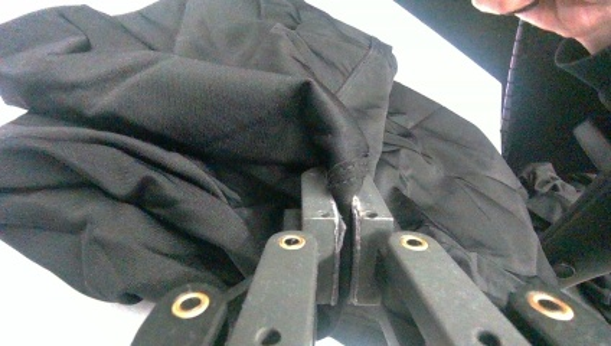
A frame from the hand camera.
### Give the range difference of pixel (409, 49) relative to pixel (345, 170). Answer in mm.
217

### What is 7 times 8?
56

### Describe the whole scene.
A gripper with grey jaws is pinching a fold of crumpled black fabric. The fabric lies on a bright white surface. At the upper right, part of a person's hand is visible, with more dark material on that side.

### Q: distance between pixel (371, 52) and the black garment at (218, 108) in mm?
112

### depth of pixel (209, 273)
Answer in mm.
88

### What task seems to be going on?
Gripping and handling fabric

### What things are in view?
Dark cloth, gripper jaws, white surface, part of a hand

### What's the depth of the black garment at (218, 108) in this frame in mm?
93

